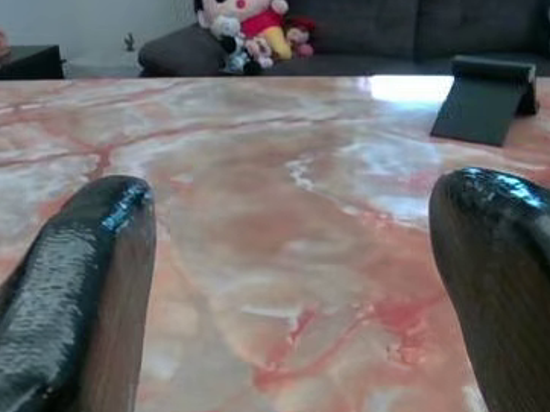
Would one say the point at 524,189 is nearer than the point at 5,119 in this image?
Yes

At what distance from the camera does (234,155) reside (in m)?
0.563

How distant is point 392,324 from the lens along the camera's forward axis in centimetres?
32.6

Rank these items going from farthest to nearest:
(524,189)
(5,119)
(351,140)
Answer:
(5,119), (351,140), (524,189)

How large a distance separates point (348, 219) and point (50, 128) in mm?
387

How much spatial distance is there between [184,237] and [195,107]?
331mm

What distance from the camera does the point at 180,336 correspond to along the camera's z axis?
1.046 feet

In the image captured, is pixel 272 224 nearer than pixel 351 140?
Yes

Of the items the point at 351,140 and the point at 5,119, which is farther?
the point at 5,119

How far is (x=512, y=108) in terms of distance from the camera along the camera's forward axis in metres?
0.578

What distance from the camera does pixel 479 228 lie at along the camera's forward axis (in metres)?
0.086

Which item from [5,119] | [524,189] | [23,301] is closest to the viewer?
[23,301]

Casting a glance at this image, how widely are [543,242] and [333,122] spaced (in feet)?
1.891

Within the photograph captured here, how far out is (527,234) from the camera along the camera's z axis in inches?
2.94

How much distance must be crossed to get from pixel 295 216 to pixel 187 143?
196 mm

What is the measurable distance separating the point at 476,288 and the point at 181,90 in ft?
2.440

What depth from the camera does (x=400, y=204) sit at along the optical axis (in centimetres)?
45.9

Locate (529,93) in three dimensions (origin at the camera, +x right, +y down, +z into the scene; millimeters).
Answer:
(237, -105, 609)

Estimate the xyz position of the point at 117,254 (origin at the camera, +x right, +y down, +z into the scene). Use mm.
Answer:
(-19, 6, 71)

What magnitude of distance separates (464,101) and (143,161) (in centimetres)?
30.5

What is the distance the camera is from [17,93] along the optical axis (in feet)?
2.721

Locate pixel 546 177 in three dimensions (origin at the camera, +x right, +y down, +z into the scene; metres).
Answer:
(0.209, -0.022, 0.501)

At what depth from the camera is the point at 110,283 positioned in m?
0.066
